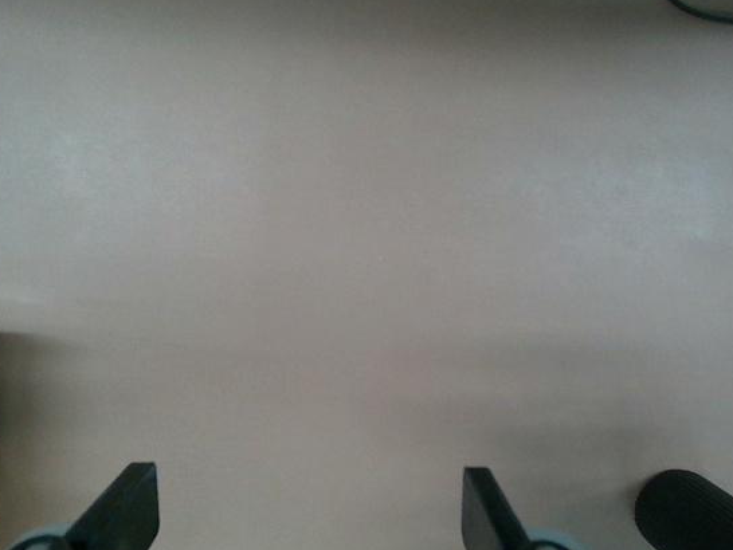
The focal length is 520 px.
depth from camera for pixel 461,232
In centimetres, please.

55.1 centimetres

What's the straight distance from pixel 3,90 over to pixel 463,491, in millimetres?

586 millimetres

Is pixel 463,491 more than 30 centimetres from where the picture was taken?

nope

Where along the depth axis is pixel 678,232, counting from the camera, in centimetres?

56.9 centimetres

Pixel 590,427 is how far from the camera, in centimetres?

57.7 centimetres

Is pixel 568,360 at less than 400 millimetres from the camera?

nope

